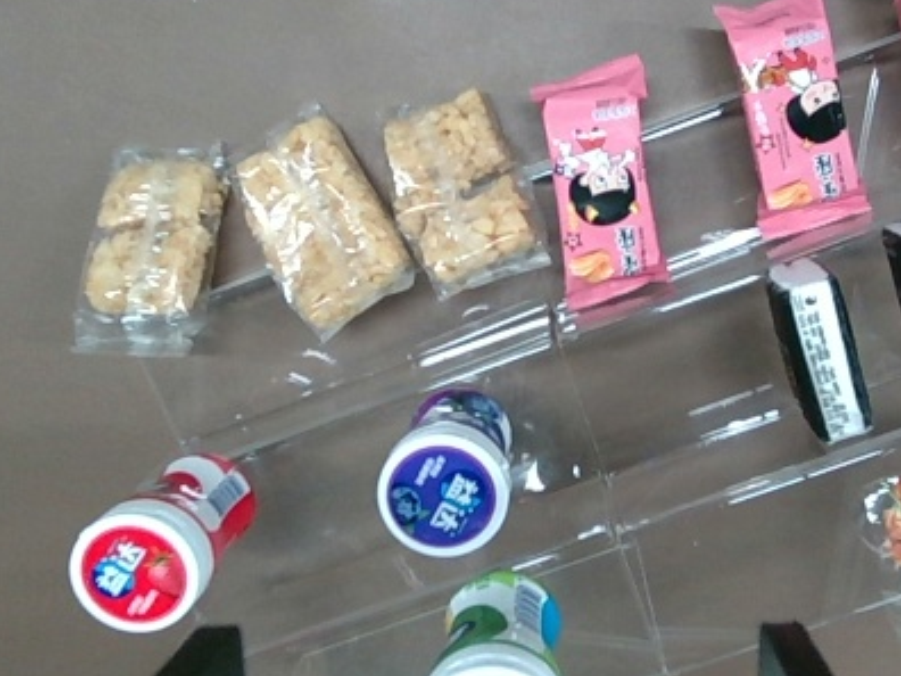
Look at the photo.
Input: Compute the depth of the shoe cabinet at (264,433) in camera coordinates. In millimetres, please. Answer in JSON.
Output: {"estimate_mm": null}
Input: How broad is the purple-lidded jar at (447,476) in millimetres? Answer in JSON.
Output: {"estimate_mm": 53}
